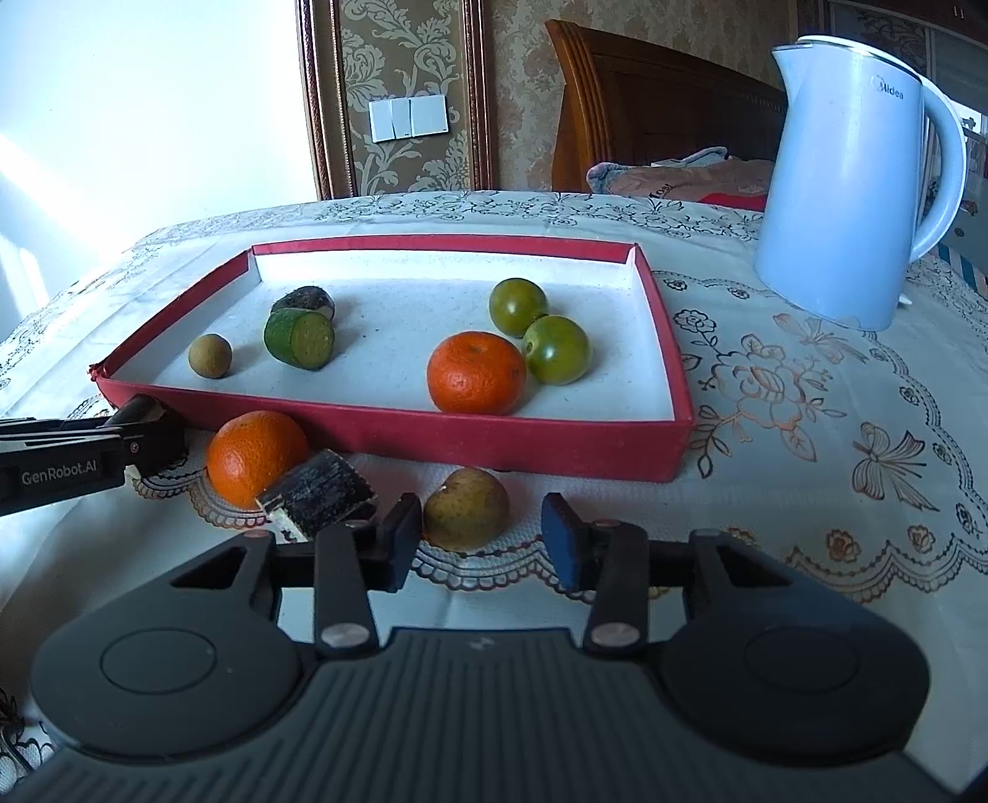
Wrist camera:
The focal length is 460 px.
### Working left-to-right across the frame, which of the orange near x=262, y=444 and the brownish-yellow small fruit near x=468, y=511 gets handled last, the orange near x=262, y=444 or the brownish-yellow small fruit near x=468, y=511?
the brownish-yellow small fruit

### To stop the brownish-yellow small fruit near x=468, y=511 from being pushed sideways into the orange near x=262, y=444, which side of the brownish-yellow small fruit near x=468, y=511 should a stopper go on, left or right, as the camera sees it?
left

